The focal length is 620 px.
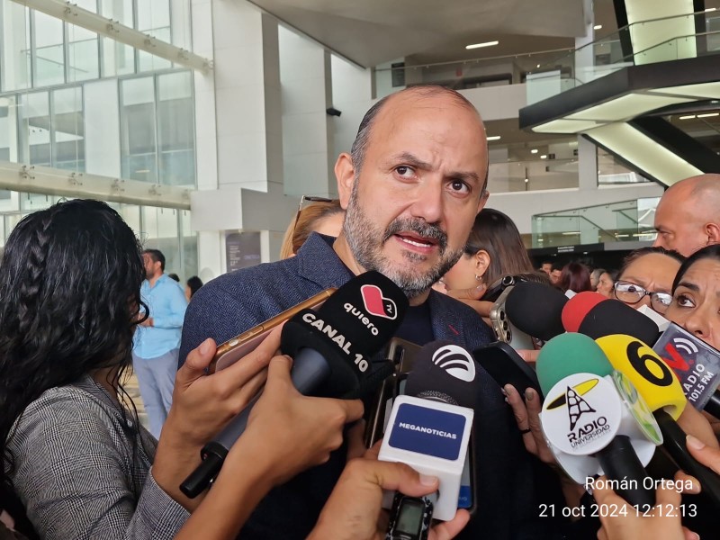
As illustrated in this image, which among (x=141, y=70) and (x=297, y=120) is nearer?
(x=141, y=70)

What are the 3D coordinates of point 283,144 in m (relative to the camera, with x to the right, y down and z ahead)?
(-1.97, -3.26, 16.12)

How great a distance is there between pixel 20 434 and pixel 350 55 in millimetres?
16359

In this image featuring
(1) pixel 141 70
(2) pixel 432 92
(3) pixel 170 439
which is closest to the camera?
(3) pixel 170 439

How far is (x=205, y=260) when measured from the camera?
506 inches

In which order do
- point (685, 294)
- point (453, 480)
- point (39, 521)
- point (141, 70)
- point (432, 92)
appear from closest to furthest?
point (453, 480) → point (39, 521) → point (432, 92) → point (685, 294) → point (141, 70)

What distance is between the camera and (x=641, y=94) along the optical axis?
10.5m

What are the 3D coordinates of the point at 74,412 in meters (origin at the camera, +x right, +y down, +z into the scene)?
(-0.60, 0.30, 1.31)

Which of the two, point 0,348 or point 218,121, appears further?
point 218,121

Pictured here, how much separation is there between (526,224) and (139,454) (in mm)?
15270

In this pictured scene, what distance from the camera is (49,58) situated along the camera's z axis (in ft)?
31.8

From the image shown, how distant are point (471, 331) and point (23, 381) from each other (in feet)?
3.46

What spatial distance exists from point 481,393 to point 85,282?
98cm

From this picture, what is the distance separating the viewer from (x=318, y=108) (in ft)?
51.0

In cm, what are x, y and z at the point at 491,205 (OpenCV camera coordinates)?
(342, -167, 1611)

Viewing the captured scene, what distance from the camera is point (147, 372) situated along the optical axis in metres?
5.21

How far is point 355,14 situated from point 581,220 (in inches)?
260

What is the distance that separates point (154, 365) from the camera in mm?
5152

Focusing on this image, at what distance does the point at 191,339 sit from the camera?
1.30 meters

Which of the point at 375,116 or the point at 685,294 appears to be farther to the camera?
the point at 685,294

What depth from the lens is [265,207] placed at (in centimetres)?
1302

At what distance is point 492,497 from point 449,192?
0.68m

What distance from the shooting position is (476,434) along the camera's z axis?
139 centimetres
